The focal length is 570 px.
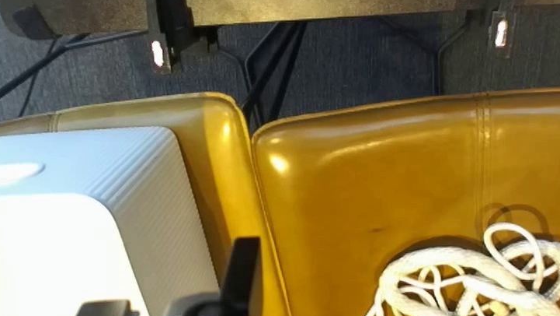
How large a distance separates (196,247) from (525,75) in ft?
2.861

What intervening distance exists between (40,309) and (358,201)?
1.053ft

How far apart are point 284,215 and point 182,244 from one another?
0.357 feet

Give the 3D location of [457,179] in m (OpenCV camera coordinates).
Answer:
(0.178, 0.021, 0.558)

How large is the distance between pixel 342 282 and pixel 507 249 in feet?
0.595

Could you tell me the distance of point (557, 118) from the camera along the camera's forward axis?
0.512 metres

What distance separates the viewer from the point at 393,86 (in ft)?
4.086

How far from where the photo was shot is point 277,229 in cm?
60.5

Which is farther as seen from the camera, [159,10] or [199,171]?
[199,171]

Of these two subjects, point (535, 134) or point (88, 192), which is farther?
point (535, 134)

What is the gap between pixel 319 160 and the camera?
0.568m

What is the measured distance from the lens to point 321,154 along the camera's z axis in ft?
1.856

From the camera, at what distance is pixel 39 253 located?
49.7 cm

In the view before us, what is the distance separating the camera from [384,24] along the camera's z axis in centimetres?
119.6

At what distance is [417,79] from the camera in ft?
4.027

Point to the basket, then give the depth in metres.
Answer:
[162, 226], 0.531 metres

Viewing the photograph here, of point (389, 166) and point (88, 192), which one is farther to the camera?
point (389, 166)

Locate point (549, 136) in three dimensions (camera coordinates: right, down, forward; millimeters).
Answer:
(252, -20, 519)
